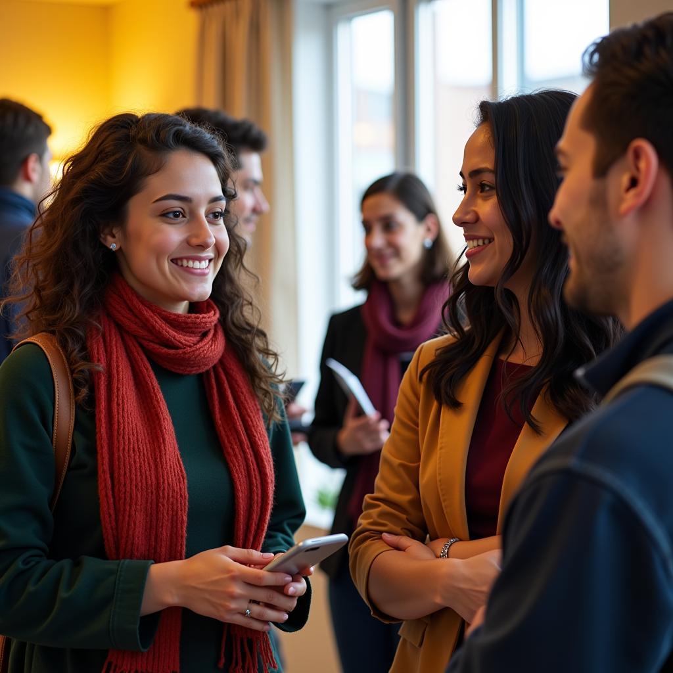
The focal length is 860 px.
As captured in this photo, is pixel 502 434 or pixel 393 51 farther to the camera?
pixel 393 51

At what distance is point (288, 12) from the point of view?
4312 mm

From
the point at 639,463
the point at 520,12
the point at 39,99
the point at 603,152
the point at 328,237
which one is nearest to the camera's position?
the point at 639,463

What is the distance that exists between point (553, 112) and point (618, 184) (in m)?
0.68

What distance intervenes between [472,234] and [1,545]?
1.05m

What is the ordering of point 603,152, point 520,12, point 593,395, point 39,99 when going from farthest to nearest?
point 39,99 > point 520,12 > point 593,395 > point 603,152

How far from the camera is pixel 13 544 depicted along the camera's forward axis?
5.03 feet

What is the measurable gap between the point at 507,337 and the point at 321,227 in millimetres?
2878

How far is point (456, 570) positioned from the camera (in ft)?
4.97

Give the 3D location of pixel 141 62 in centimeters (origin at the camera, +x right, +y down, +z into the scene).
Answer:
(-126, -177, 555)

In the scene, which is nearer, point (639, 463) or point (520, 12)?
point (639, 463)

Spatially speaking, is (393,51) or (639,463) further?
(393,51)

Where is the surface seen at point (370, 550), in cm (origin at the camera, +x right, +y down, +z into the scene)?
(7, 42, 168)

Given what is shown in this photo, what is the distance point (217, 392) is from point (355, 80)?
9.64 feet

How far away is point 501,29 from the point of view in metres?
3.50

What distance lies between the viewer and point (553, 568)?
34.2 inches

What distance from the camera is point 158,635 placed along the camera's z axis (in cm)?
166

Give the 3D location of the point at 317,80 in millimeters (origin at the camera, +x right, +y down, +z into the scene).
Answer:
(-100, -1319, 4430)

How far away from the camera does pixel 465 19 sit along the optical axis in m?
3.78

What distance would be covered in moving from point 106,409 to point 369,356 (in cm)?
139

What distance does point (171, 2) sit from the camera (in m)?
5.16

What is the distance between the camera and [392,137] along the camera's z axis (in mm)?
4215

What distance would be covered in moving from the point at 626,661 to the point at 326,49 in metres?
4.02
